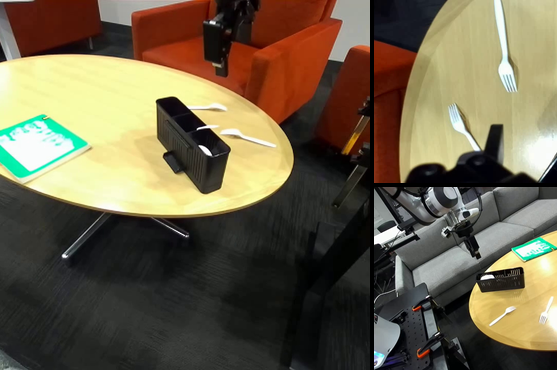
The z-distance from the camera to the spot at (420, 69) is 55.9 cm.
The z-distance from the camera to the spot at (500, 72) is 44.7 cm.
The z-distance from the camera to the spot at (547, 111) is 43.4 cm.
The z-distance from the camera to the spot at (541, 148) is 46.1 cm.
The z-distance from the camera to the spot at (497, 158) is 12.5 cm.
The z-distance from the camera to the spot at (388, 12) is 131.5 cm.
